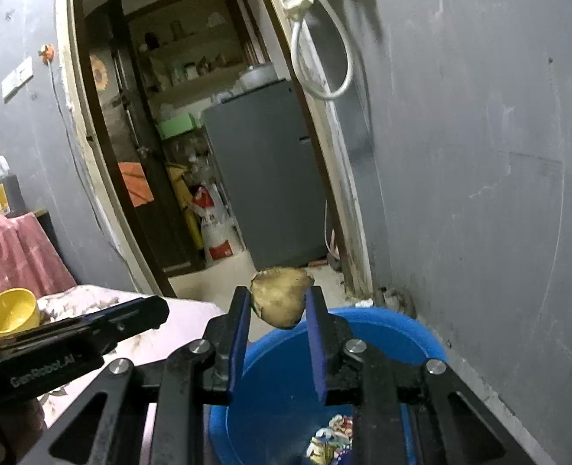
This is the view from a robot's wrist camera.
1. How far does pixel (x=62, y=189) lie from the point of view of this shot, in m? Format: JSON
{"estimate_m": 0.603}
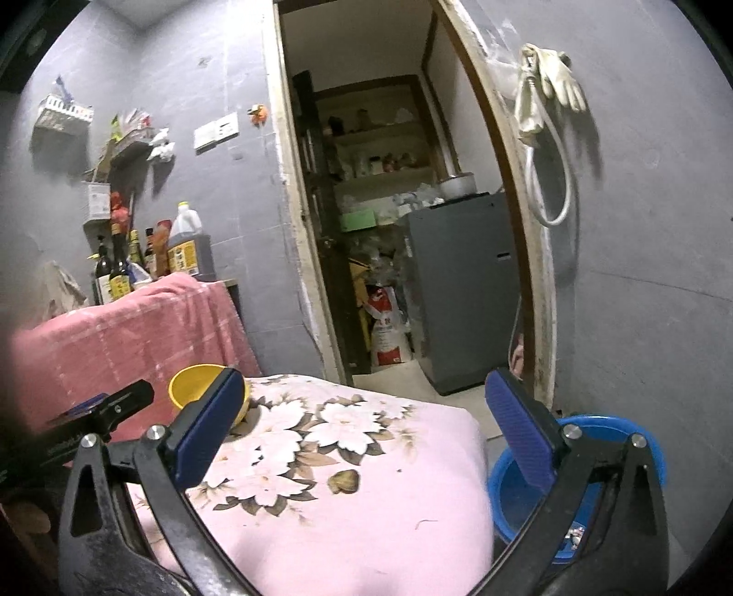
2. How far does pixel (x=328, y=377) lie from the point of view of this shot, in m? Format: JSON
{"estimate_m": 0.837}
